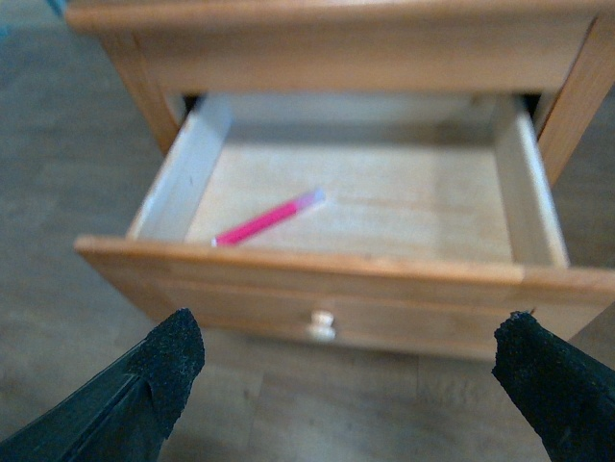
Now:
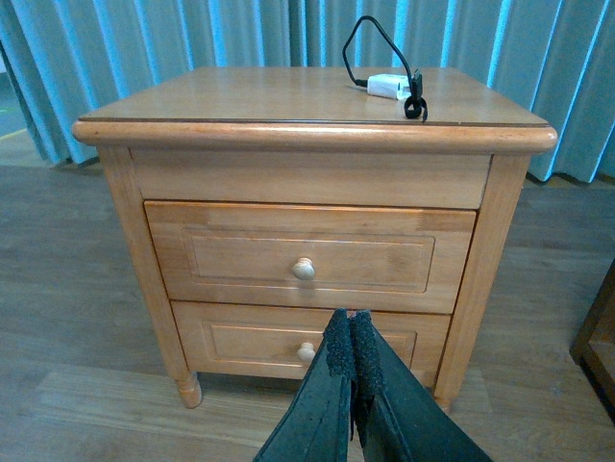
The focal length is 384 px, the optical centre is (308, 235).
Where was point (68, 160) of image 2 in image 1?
hidden
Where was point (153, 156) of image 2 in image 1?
[162, 45]
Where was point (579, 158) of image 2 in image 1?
out of view
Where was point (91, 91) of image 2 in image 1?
out of view
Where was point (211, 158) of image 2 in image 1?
[229, 43]
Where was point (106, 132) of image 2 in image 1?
[102, 20]
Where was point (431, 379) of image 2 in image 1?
hidden
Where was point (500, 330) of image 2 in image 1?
[557, 203]
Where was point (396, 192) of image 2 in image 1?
[454, 76]
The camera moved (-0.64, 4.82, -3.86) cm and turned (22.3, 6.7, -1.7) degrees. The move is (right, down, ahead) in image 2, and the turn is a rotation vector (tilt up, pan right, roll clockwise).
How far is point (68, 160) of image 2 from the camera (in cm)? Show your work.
In image 1: hidden, so can't triangulate
Depth by eye ≈ 172.2 cm
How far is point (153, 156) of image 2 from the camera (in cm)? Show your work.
In image 1: (162, 45)
Lens distortion: small
Corrected for the turn = (162, 45) rotated by (-22.3, -6.7, 1.7) degrees = (130, 199)
Disparity in y = 199 − 156 = 43 px
Pixels from centre = 199 − 235 = -36 px
Depth = (focal length × move down − pixels from centre × move ahead) / disparity = (384 × 4.82 − (-36) × (-3.86)) / 43 = (1850.88 − 138.96) / 43 = 1711.92 / 43 = 39.8 cm
